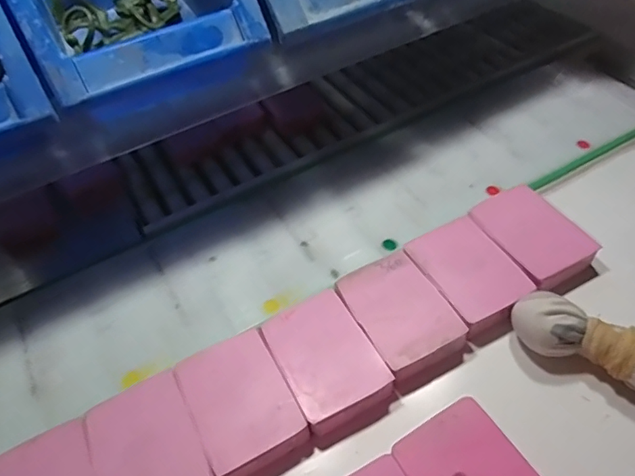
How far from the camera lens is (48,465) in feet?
0.85

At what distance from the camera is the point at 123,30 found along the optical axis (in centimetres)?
36.5

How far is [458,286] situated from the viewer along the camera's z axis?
314 mm

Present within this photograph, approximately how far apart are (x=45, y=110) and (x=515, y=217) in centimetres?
29.4

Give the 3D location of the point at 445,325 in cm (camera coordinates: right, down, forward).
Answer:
(7.6, 5.2, 29.5)

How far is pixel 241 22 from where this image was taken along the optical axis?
292mm

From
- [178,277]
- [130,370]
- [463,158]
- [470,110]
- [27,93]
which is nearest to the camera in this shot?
[27,93]

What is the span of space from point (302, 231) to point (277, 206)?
0.03 m

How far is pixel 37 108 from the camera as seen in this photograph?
10.31 inches

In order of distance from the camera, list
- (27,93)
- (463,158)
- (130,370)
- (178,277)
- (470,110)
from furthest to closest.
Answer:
(470,110) → (463,158) → (178,277) → (130,370) → (27,93)

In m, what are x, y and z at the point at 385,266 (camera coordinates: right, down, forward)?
(0.045, 0.019, 0.329)

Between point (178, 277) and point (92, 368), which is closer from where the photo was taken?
point (92, 368)

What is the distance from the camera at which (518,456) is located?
0.24m

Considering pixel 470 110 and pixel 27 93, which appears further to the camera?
pixel 470 110

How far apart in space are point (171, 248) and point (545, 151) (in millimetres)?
308

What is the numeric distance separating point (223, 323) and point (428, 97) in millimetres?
297

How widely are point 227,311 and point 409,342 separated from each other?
0.12m

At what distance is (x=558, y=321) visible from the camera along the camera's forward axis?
27.7 cm

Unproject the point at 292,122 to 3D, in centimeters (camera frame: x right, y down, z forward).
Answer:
(-2.3, -10.7, 46.8)

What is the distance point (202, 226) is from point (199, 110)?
0.10m

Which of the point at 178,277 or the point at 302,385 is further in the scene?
the point at 178,277

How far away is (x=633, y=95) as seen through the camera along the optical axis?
1.513 feet

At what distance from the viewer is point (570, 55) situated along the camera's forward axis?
0.51 m
